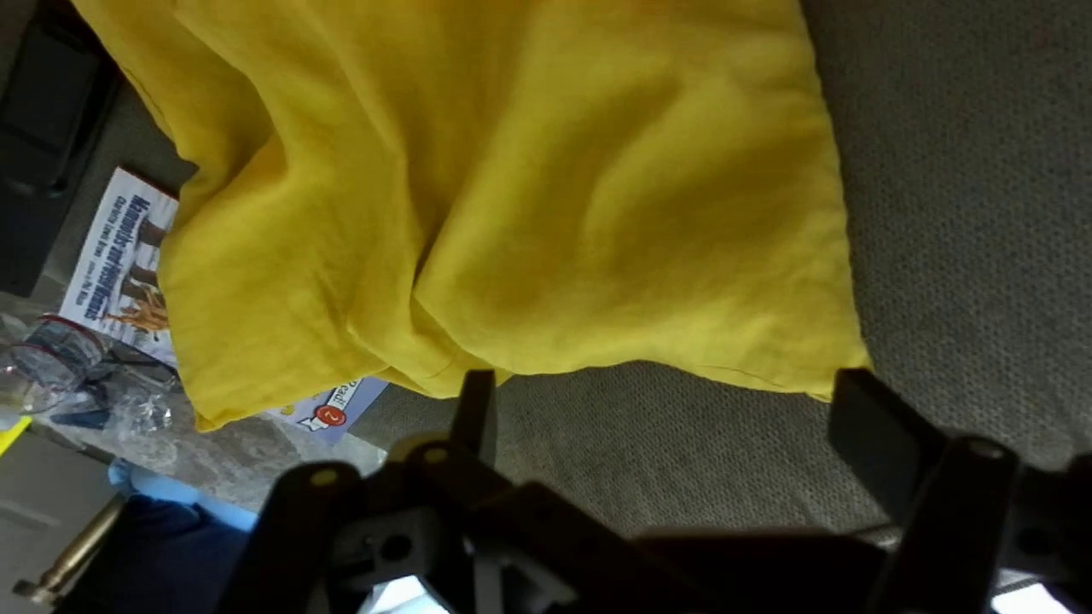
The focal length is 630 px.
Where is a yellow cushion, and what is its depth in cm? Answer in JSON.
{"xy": [514, 188], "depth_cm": 27.0}
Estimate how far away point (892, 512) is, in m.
0.134
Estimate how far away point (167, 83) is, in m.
0.307
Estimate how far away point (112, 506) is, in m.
1.212
